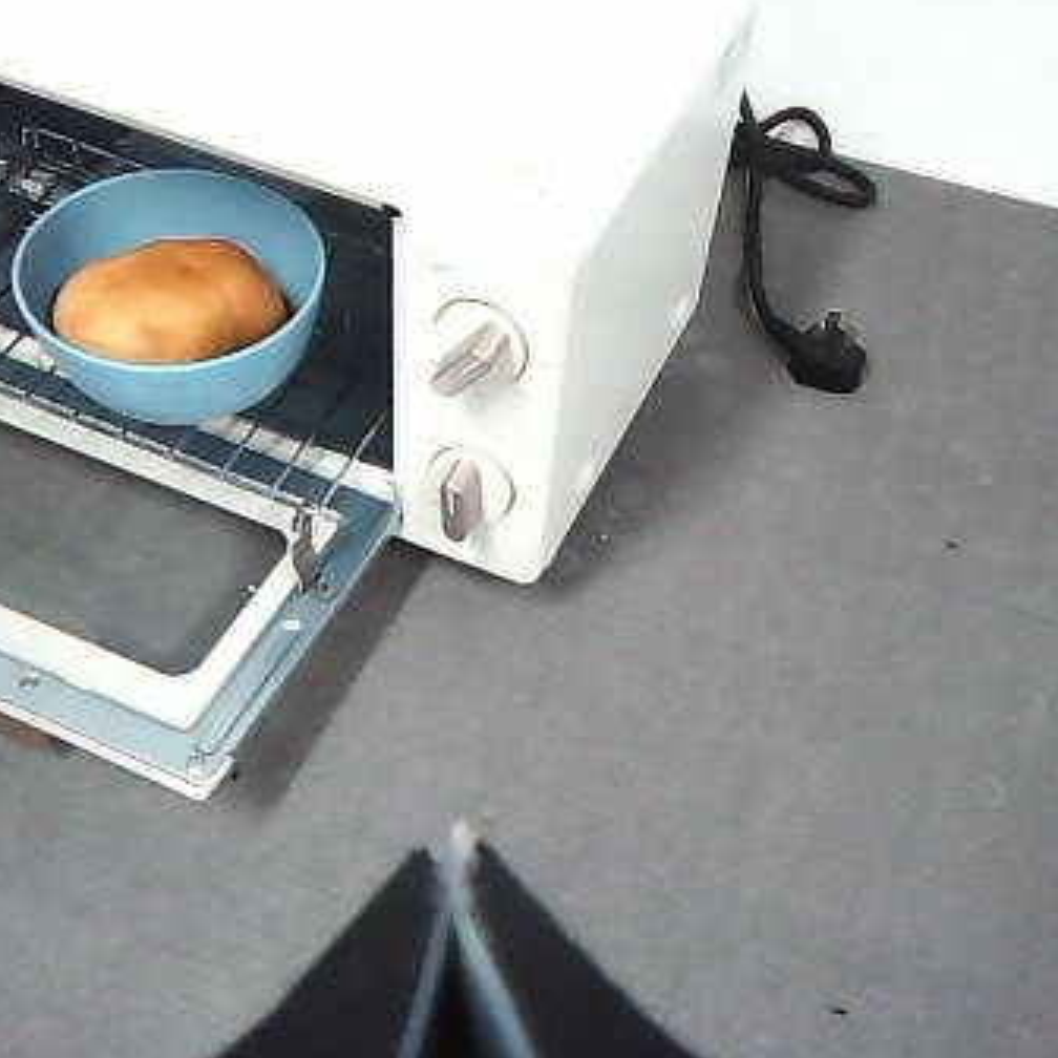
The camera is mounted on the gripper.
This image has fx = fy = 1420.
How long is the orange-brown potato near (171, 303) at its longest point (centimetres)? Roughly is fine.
Around 9cm.
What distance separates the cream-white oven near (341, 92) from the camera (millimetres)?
Around 506mm.
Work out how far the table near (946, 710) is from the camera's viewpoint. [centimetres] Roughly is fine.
Around 60cm.
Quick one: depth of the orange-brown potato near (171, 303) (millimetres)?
Around 532mm.
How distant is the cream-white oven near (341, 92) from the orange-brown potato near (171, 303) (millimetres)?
Around 99mm.
